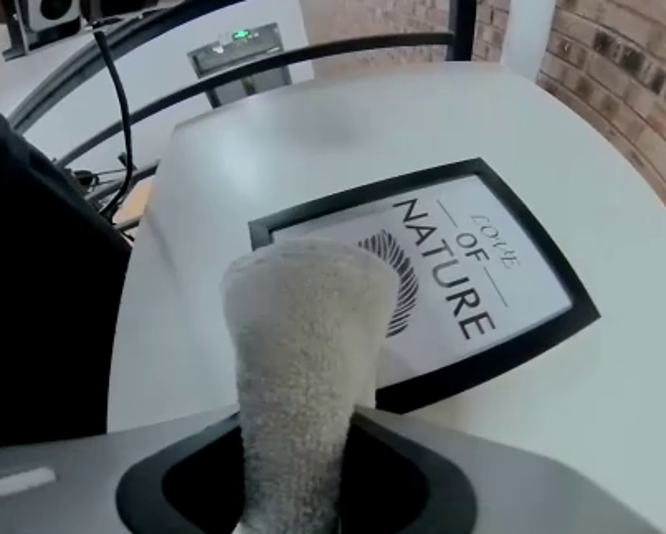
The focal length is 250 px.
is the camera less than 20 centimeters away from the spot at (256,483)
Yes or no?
Yes
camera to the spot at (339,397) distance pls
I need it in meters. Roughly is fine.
0.08 meters
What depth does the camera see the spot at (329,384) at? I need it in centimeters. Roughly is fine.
8 centimeters
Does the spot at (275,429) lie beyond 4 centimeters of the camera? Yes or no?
Yes
